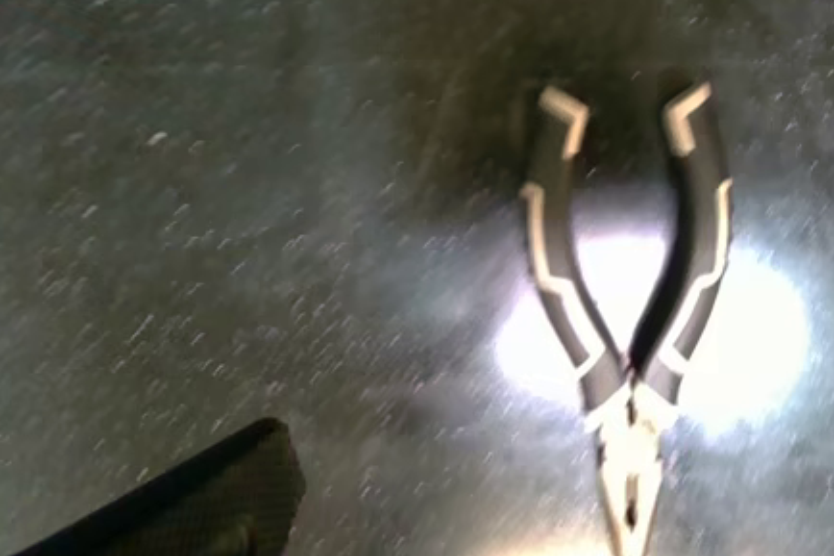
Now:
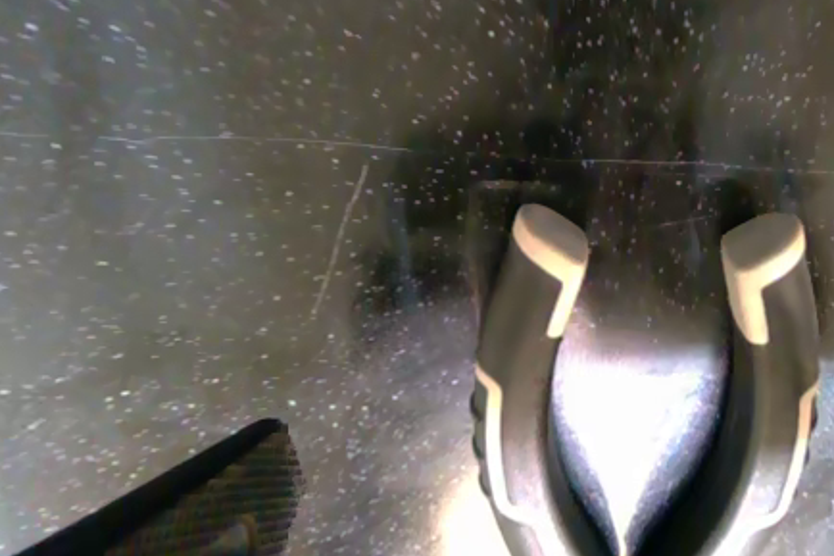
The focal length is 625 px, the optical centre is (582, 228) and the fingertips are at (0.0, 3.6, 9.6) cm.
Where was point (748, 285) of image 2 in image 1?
[677, 115]
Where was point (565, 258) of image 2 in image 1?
[571, 107]
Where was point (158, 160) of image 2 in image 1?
[336, 79]
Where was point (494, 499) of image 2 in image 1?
[539, 276]
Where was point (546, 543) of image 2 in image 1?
[572, 307]
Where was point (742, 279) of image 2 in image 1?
[673, 113]
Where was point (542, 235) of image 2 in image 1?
[558, 99]
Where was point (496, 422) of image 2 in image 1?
[539, 213]
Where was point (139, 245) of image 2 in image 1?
[319, 134]
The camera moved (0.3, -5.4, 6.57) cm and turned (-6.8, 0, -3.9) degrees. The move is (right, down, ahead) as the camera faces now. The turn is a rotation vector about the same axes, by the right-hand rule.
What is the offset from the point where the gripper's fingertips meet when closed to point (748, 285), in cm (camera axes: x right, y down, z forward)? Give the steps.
Match in image 1: (677, 115)
Lens distortion: small
Without the rotation = (677, 115) rotated by (6.8, 0, 3.9) degrees = (690, 43)
Shift in y = 43 - 285 = -242 px
Pixels from centre = 43 - 228 = -185 px
Depth = (focal length * move down - pixels from centre * move ahead) / shift = (625 * (-5.4) - (-185) * 6.57) / (-242) = (-3375 - (-1215.45)) / (-242) = -2159.55 / (-242) = 8.9 cm
Right of the camera = (x - centre x) * depth / focal length = (748 - 582) * 8.9 / 625 = 2.4 cm
Down from the camera = (y - centre y) * depth / focal length = (285 - 228) * 8.9 / 625 = 0.8 cm
Offset = (right, down, depth) - fingertips = (2.4, 0.8, 8.9) - (0.0, 3.6, 9.6) = (2.4, -2.8, -0.7) cm
Would the fingertips close on that exact spot? no
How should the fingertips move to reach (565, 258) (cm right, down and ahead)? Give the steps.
Match in image 1: (571, 107)
Lens distortion: small
Without the rotation = (571, 107) rotated by (6.8, 0, 3.9) degrees = (582, 27)
Shift in y = 27 - 258 = -231 px
Pixels from centre = 27 - 228 = -201 px
Depth = (focal length * move down - pixels from centre * move ahead) / shift = (625 * (-5.4) - (-201) * 6.57) / (-231) = (-3375 - (-1320.57)) / (-231) = -2054.43 / (-231) = 8.9 cm
Right of the camera = (x - centre x) * depth / focal length = (565 - 582) * 8.9 / 625 = -0.2 cm
Down from the camera = (y - centre y) * depth / focal length = (258 - 228) * 8.9 / 625 = 0.4 cm
Offset = (right, down, depth) - fingertips = (-0.2, 0.4, 8.9) - (0.0, 3.6, 9.6) = (-0.2, -3.2, -0.7) cm
Would the fingertips close on that exact spot? no
